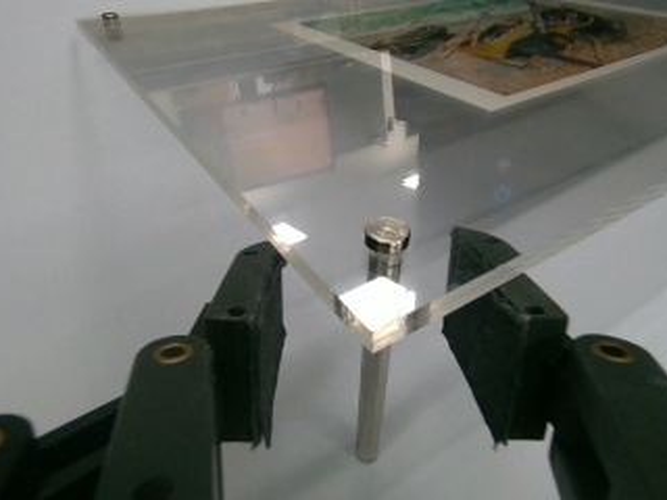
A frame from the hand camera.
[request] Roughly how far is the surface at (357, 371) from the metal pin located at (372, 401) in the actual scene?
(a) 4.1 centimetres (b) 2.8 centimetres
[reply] b
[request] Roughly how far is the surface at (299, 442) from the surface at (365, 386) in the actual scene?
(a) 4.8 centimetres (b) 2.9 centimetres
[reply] b
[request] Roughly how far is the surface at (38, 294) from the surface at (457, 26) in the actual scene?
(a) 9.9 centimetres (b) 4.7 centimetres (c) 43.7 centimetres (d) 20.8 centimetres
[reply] d
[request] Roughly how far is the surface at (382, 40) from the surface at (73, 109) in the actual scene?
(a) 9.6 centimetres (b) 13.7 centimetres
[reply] b
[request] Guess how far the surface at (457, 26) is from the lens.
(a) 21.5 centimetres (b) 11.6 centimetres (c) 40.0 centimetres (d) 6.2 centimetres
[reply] a
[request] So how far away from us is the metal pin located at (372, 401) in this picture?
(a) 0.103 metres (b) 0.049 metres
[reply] a
